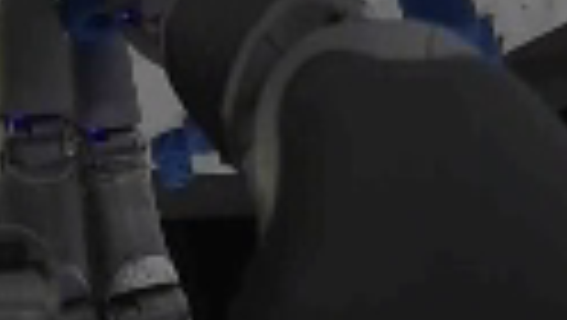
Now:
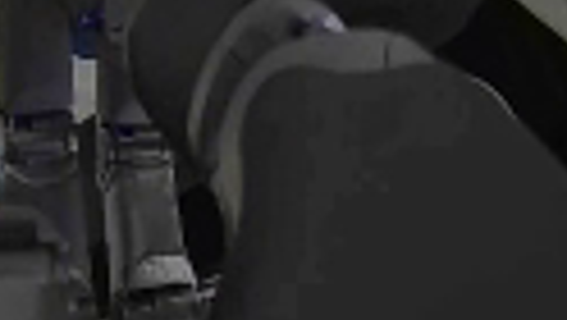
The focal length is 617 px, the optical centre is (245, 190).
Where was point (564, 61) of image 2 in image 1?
out of view
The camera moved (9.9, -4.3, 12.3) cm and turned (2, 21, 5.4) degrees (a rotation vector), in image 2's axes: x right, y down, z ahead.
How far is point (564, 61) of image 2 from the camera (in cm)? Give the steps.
Match in image 1: out of view, so can't triangulate
Estimated depth ≈ 137.0 cm
